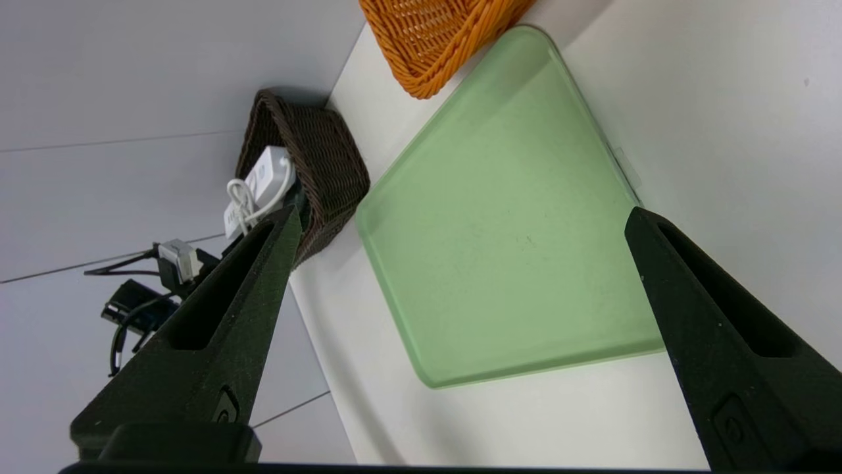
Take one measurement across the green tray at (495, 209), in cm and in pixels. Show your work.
Physical size: about 27.3 cm
Opposite edges: (447, 100), (557, 366)
Size in pixels = sqrt((557 - 447)^2 + (366 - 100)^2) = 288 px
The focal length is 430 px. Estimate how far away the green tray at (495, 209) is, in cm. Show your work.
Depth = focal length * physical size / size in pixels = 430 * 27.3 / 288 = 40.8 cm
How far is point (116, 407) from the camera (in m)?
0.060
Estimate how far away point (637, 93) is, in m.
0.281
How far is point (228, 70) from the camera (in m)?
0.489
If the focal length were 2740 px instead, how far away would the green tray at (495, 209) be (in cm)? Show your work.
Depth = focal length * physical size / size in pixels = 2740 * 27.3 / 288 = 259.7 cm
